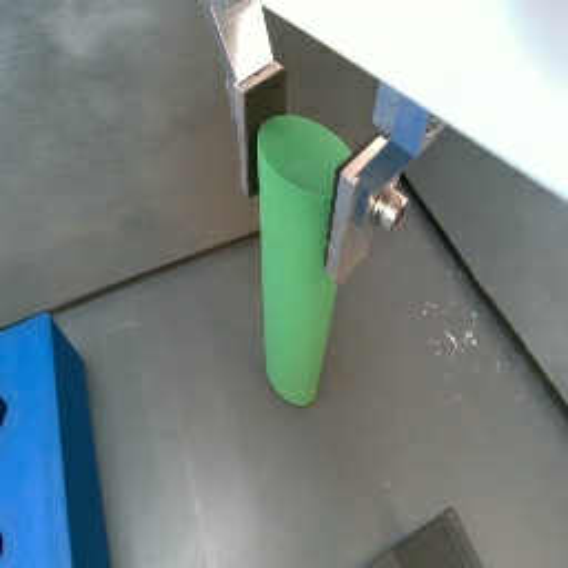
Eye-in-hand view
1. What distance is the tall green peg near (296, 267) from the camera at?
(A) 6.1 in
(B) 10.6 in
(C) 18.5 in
(A)
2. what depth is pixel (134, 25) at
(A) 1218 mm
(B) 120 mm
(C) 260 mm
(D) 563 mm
(C)
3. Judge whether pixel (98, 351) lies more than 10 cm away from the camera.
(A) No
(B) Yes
(B)
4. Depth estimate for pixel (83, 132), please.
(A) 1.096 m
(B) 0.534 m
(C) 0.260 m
(C)
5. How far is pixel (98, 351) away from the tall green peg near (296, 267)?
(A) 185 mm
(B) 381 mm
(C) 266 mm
(A)
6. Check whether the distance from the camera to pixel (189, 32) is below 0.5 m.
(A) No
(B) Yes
(B)
